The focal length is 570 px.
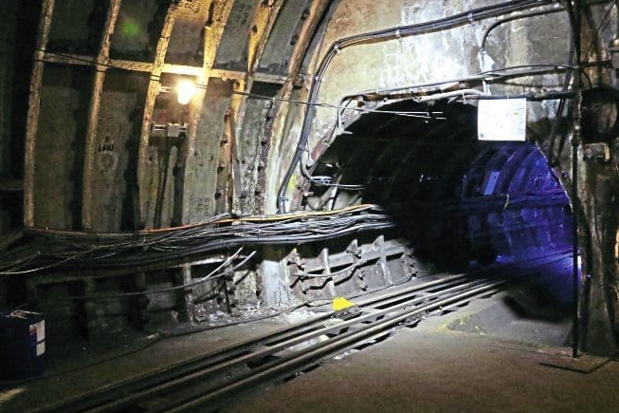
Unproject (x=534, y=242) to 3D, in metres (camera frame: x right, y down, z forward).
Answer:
(6.36, 1.02, 16.18)

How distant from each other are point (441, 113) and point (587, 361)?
175 inches

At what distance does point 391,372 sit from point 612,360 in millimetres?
2578

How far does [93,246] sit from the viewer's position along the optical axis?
6800mm

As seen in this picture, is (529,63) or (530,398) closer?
(530,398)

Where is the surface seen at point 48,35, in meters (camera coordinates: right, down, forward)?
(-2.89, -1.89, 6.27)

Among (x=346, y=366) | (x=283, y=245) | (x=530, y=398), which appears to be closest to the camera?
(x=530, y=398)

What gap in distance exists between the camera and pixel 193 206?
8.54 m

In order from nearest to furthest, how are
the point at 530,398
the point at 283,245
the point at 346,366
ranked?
the point at 530,398, the point at 346,366, the point at 283,245

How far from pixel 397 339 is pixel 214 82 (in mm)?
4429

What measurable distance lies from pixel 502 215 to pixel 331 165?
7.03 m

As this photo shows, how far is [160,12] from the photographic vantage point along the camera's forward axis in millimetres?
7160

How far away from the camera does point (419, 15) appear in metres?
8.39

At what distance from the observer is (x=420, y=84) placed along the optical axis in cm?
839

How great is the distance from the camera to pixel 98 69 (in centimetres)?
676

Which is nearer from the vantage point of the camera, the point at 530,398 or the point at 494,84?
the point at 530,398

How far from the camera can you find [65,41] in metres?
6.52

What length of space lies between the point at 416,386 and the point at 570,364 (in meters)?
1.91

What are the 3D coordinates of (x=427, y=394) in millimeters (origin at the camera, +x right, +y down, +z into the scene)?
(1127, 1802, 5438)

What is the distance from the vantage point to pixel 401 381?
5826 millimetres

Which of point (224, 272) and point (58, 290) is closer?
point (58, 290)

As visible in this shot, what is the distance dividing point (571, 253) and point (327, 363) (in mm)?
11535

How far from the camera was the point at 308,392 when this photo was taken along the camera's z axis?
5.50 m
